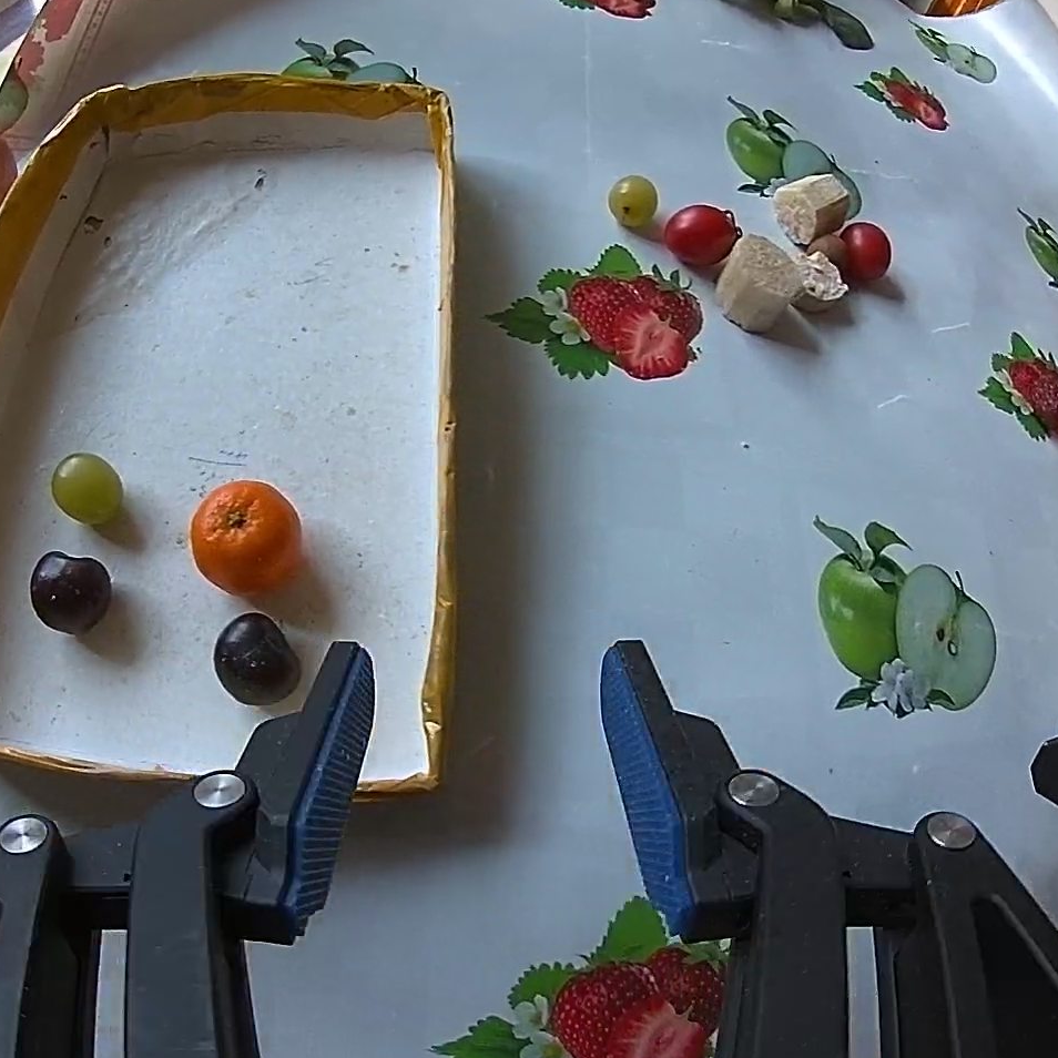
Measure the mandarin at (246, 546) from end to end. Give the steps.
True span ≈ 3.6 cm
Edges: (238, 480), (253, 596)
Apparent span = √((253 − 238)² + (596 − 480)²) = 117 px
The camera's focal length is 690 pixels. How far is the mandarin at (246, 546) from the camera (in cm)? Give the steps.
Distance = focal length × true span / apparent span = 690 × 3.6 / 117 = 21.2 cm
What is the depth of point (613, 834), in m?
0.190
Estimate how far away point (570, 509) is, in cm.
24.1
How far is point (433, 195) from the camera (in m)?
0.298
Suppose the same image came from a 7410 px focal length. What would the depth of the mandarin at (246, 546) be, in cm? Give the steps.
Distance = focal length × true span / apparent span = 7410 × 3.6 / 117 = 228.0 cm
